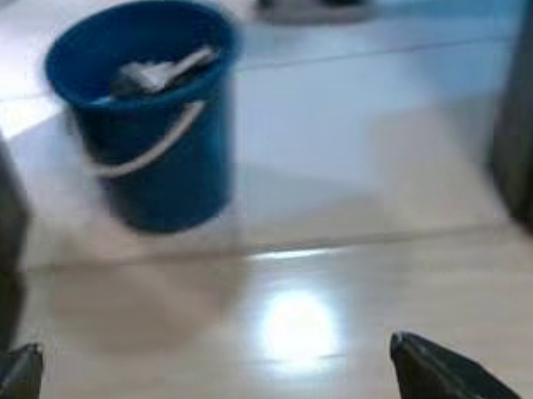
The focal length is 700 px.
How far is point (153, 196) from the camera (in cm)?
106.3
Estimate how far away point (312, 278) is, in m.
1.028
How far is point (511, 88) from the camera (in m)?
1.011
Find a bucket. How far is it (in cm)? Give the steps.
Position in the image: (144, 110)
Opposite edges: (82, 152), (232, 77)
Span in the image = √((232 - 82)² + (152 - 77)²) = 168 px
True span ≈ 24.1 cm
Depth = focal length × true span / span in the image = 700 × 24.1 / 168 = 100.4 cm
